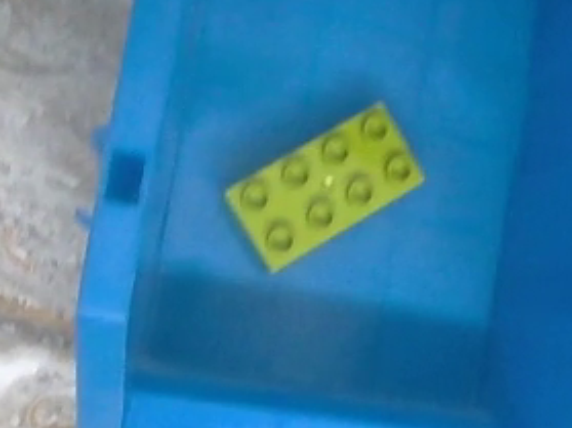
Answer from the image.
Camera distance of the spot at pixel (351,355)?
29.5 cm
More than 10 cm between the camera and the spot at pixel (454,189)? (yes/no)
yes
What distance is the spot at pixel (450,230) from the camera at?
30.5 cm
